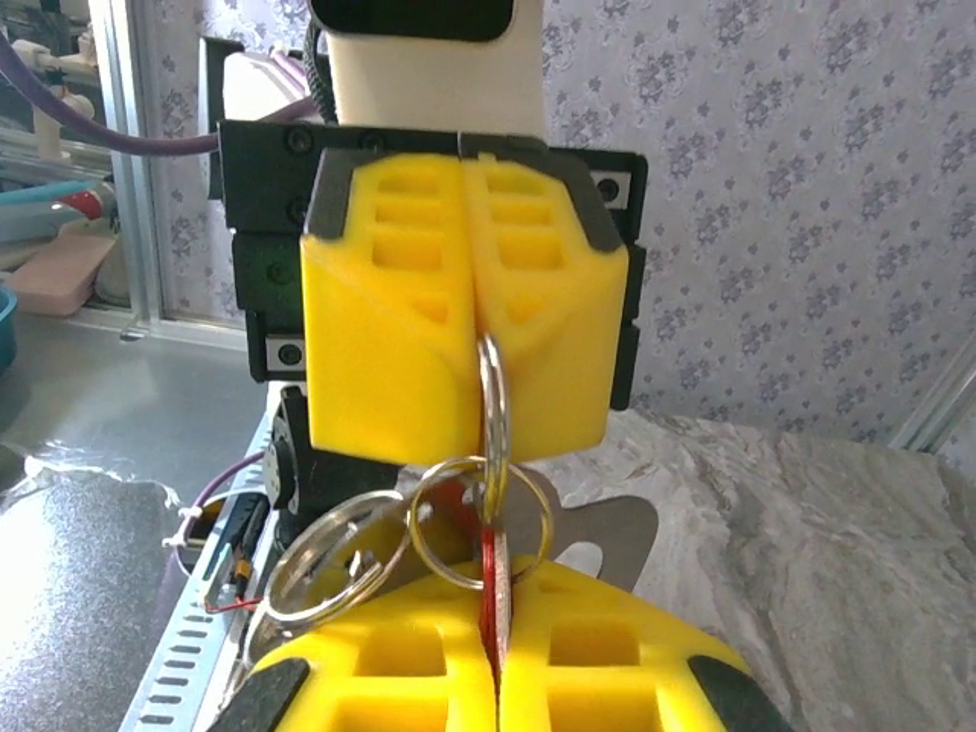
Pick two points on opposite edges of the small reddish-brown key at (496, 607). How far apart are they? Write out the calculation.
Real size ~ 2.0 cm
Edge pixels: (496, 526), (496, 690)
Size in pixels = 690 - 526 = 164 px
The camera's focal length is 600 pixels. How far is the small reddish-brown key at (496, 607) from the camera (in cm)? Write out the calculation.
Depth = focal length * real size / size in pixels = 600 * 2.0 / 164 = 7.3 cm
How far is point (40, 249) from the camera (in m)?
0.713
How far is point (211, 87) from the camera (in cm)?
41.2
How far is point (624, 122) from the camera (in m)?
0.608
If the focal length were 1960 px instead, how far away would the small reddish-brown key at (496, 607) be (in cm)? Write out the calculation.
Depth = focal length * real size / size in pixels = 1960 * 2.0 / 164 = 23.9 cm
